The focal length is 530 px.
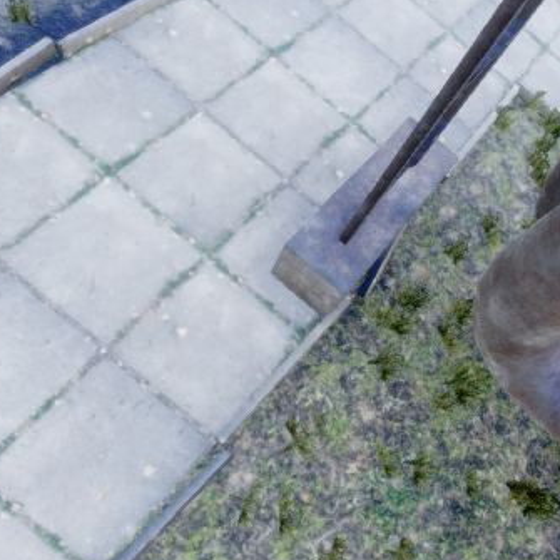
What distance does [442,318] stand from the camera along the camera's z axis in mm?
4583

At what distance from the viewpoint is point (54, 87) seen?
466 cm

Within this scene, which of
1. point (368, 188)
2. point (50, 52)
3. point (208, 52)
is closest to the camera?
point (368, 188)

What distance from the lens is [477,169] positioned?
17.3ft

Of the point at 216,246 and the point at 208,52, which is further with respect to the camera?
the point at 208,52

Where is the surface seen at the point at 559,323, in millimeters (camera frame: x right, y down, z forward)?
(1472, 230, 2614)

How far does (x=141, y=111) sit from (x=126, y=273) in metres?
1.46

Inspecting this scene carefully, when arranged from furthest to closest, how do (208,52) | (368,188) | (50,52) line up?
(208,52)
(50,52)
(368,188)

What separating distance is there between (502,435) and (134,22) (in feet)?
16.0

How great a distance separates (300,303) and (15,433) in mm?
2051

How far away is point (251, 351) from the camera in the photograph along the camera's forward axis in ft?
13.7

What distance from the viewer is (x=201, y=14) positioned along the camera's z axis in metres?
5.24

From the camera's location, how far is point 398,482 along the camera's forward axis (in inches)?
159

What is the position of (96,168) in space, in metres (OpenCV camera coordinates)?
(-1.39, -0.89, 4.48)

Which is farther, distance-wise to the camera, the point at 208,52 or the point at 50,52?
the point at 208,52

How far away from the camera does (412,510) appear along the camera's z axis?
3.97 meters

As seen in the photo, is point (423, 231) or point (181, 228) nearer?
point (181, 228)

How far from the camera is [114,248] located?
428 cm

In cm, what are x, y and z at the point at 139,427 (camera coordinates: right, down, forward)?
(-90, 98, 388)

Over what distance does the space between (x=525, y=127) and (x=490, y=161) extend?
0.78 m

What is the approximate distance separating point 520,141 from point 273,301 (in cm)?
342

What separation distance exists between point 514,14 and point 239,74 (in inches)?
138

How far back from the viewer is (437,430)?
4.22 metres
